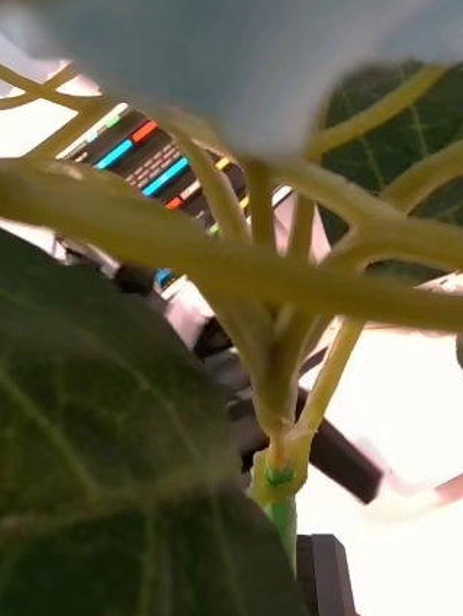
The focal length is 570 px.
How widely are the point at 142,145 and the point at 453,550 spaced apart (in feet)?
5.38

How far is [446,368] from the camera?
0.75 meters

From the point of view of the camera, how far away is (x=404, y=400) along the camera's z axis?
0.75 meters

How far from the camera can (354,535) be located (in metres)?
0.66

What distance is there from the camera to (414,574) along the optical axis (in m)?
0.57

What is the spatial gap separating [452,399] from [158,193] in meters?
1.43

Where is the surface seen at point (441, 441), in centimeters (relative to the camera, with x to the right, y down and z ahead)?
(24.5, 15.5, 66.0)

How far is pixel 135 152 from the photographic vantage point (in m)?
1.90

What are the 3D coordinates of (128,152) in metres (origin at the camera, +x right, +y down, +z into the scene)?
(-0.342, -0.519, 1.896)

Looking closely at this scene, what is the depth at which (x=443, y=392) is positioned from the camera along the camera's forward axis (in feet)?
2.37

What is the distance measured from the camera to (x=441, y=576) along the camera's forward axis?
546mm

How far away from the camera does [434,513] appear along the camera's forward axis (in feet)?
1.98

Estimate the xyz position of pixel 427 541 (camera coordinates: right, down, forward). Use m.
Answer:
(0.201, 0.239, 0.586)

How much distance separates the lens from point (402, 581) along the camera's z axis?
1.878 feet
